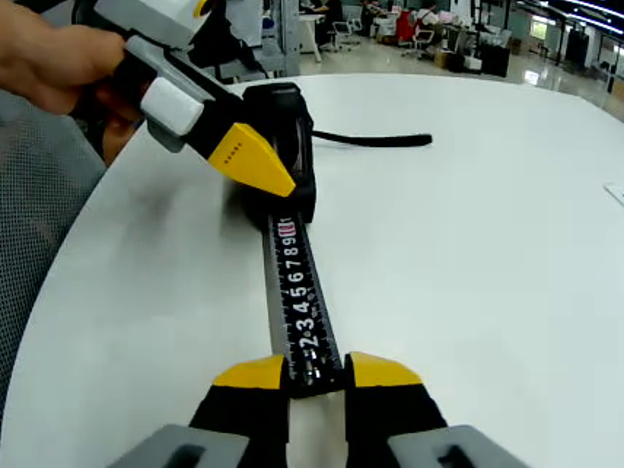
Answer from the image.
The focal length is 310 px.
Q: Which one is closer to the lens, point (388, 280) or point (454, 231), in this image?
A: Point (388, 280).
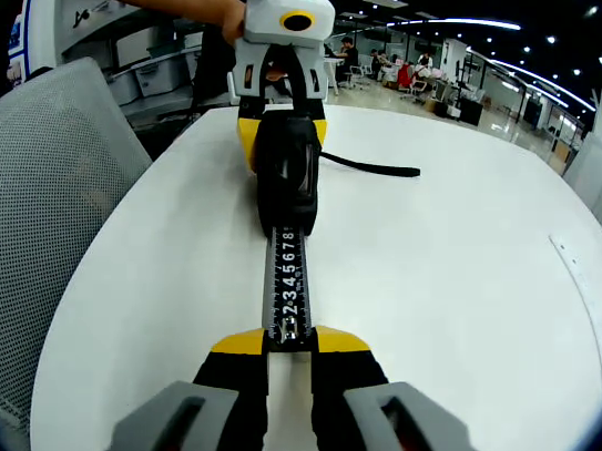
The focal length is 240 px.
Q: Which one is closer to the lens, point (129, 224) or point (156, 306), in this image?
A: Point (156, 306).
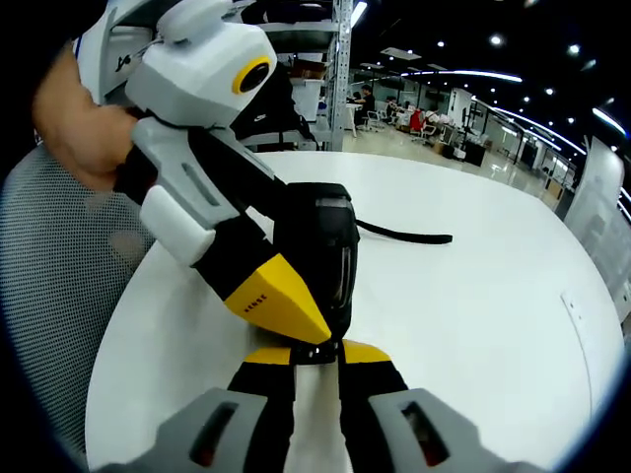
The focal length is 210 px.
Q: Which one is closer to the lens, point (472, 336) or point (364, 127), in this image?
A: Point (472, 336).
